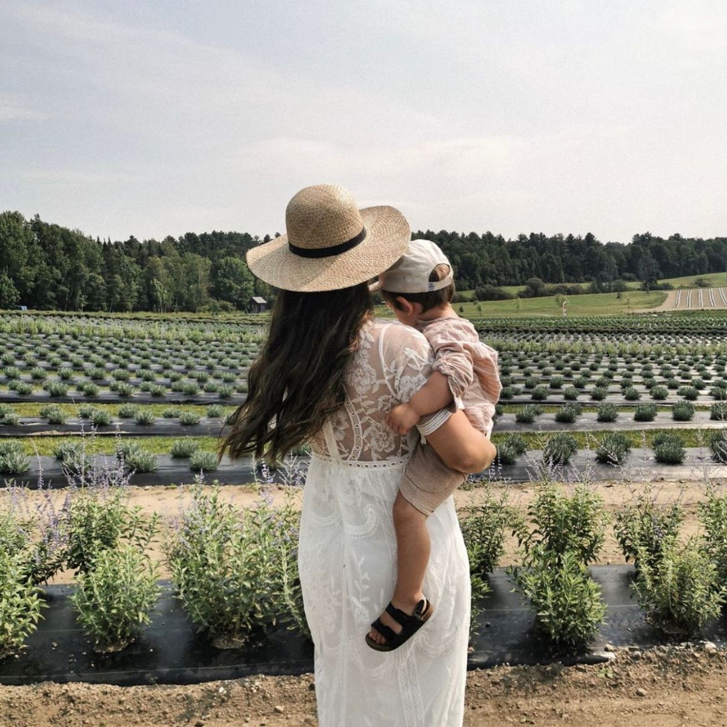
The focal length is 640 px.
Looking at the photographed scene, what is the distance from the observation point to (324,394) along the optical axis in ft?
5.57

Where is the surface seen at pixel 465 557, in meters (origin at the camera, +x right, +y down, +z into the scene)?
(0.32, 0.61, 2.00)

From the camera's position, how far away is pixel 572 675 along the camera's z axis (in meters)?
3.85

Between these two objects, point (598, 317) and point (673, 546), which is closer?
point (673, 546)

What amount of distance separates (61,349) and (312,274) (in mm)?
24578

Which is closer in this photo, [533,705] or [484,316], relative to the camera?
[533,705]

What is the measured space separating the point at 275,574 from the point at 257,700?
2.49 ft

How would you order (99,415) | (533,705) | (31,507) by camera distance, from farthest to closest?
(99,415)
(31,507)
(533,705)

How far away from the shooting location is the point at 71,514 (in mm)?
4793

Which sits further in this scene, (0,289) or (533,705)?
(0,289)

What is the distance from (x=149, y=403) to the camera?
1534 centimetres

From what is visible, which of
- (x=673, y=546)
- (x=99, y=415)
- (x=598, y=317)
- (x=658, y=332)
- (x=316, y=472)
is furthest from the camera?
(x=598, y=317)

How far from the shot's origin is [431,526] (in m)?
1.88

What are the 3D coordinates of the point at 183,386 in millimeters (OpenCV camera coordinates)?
(-4561, 575, 16172)

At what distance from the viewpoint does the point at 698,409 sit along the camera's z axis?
15000 millimetres

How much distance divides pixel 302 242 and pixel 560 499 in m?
3.90

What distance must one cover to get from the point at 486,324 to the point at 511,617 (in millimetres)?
43759

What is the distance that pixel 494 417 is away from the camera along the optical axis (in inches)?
540

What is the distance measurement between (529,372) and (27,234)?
74.5m

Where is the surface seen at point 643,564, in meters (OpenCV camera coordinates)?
(1.90, 1.37, 4.34)

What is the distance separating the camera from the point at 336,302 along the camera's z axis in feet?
5.76

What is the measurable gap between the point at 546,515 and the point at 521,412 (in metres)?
8.72

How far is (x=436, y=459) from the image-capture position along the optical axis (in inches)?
69.3
